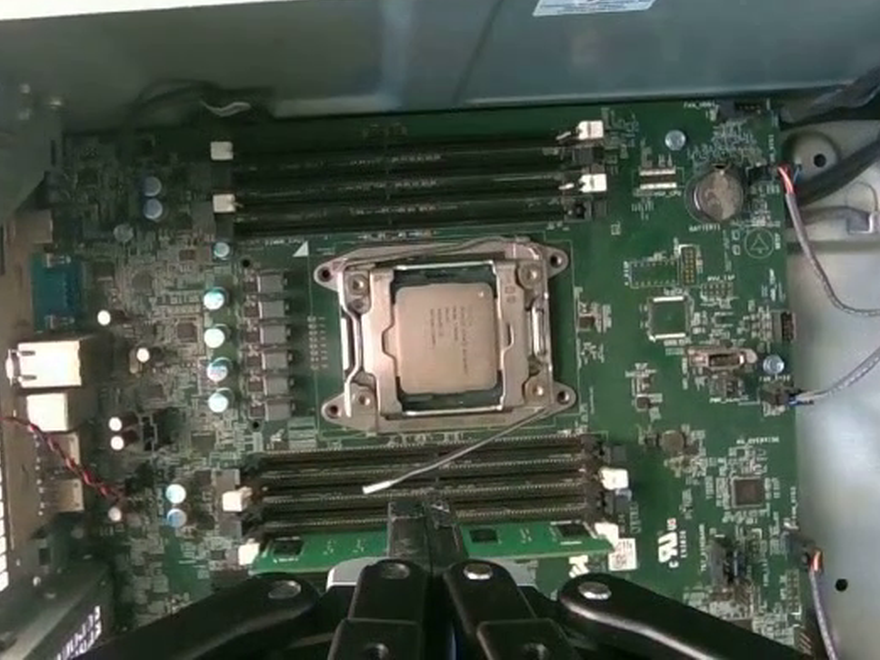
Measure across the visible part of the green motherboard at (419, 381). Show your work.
Actual span: about 28.3 cm
Edge pixels: (99, 391), (790, 370)
Span in the image = sqrt((790 - 99)^2 + (391 - 370)^2) = 691 px
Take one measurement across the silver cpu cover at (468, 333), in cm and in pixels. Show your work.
Actual span: about 8.3 cm
Edge pixels: (342, 341), (550, 329)
Span in the image = sqrt((550 - 342)^2 + (341 - 329)^2) = 208 px
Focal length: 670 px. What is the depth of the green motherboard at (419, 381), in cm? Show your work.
Depth = focal length * actual span / span in the image = 670 * 28.3 / 691 = 27.4 cm
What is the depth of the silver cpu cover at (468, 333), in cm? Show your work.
Depth = focal length * actual span / span in the image = 670 * 8.3 / 208 = 26.7 cm
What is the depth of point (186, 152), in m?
0.272
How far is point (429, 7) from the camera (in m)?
0.166
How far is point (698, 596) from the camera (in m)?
0.273
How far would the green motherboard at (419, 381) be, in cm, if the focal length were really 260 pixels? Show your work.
Depth = focal length * actual span / span in the image = 260 * 28.3 / 691 = 10.6 cm
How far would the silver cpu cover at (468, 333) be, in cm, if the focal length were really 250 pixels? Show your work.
Depth = focal length * actual span / span in the image = 250 * 8.3 / 208 = 10.0 cm
